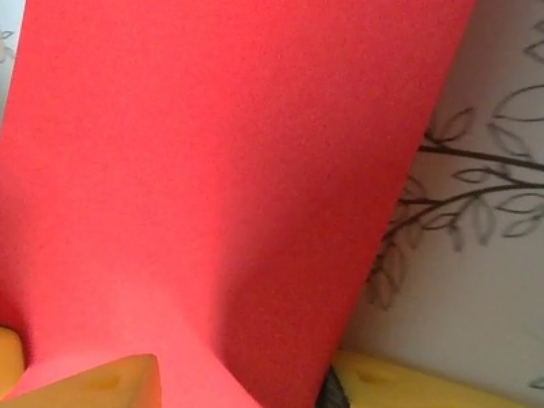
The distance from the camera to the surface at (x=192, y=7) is 3 inches.
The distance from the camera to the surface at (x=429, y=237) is 3 inches.
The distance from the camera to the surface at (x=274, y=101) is 3 inches.
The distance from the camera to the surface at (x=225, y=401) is 4 inches.
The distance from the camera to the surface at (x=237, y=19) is 3 inches.
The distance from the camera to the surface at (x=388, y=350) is 4 inches.
